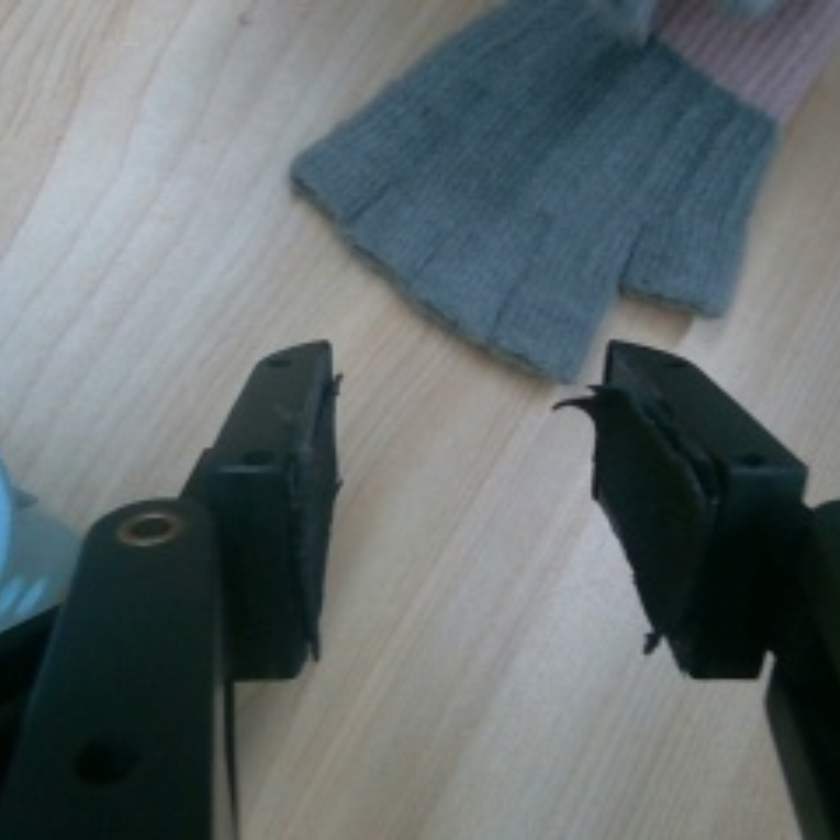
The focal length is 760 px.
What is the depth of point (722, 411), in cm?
9.1
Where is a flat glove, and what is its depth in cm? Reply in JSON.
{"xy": [551, 194], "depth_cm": 20.4}
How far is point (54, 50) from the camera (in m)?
0.202
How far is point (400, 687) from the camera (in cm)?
17.6
